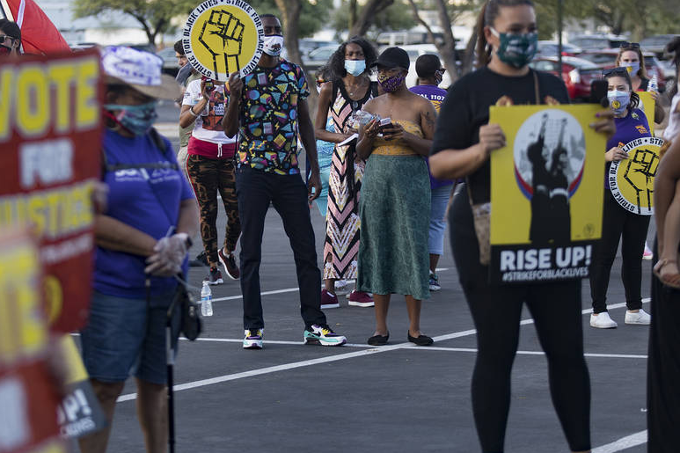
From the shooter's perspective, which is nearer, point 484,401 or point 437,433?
point 484,401

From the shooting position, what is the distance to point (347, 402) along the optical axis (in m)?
7.51

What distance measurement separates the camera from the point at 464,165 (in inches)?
211

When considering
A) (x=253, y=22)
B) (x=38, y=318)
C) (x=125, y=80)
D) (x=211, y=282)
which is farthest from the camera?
(x=211, y=282)

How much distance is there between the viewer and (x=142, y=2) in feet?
228

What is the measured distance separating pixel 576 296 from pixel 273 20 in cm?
447

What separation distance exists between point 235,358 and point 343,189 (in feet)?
7.57

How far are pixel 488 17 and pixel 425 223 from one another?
4016mm

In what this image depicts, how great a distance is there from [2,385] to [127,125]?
291 centimetres

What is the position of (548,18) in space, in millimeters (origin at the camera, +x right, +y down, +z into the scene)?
(9528, -9491, 57456)

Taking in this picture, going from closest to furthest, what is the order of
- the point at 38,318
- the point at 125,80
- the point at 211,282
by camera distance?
1. the point at 38,318
2. the point at 125,80
3. the point at 211,282

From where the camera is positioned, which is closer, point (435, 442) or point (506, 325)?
point (506, 325)

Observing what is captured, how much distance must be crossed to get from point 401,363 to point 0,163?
18.0 ft

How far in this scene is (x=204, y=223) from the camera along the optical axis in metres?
12.2

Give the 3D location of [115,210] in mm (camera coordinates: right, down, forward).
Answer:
(-952, -67, 5305)

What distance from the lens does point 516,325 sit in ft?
18.1

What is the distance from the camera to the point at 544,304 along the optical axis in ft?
18.1

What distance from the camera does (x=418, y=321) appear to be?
919 cm

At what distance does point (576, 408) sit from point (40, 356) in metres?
3.44

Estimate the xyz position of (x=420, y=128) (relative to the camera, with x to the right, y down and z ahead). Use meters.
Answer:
(0.60, -0.73, 9.39)

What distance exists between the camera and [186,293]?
5528 mm

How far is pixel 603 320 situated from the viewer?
9.76 m

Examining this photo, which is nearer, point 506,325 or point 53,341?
point 53,341
